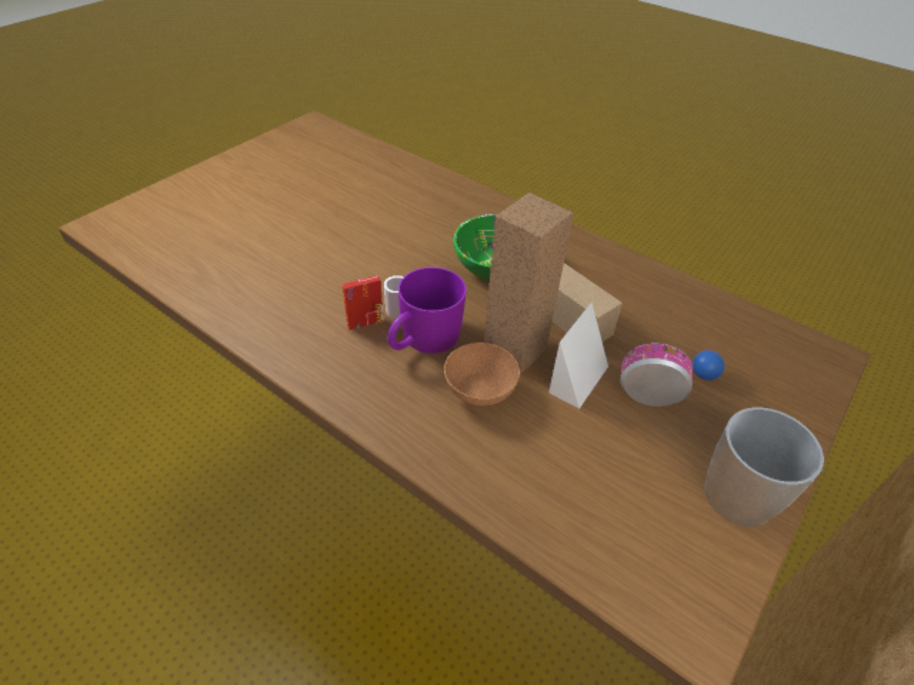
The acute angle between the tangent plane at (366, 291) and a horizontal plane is 89°.
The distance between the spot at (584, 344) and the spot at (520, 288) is 12 cm.
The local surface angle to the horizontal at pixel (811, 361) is 0°.
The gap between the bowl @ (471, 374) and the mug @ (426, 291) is 3 cm.
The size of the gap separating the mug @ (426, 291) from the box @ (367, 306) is 3 cm.
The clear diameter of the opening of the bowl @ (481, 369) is 9 cm.
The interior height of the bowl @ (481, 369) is 4 cm.
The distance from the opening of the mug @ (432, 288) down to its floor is 8 cm.
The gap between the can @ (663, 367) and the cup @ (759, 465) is 8 cm.
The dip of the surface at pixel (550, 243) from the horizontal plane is 90°.
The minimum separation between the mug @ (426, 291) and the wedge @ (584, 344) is 14 cm.
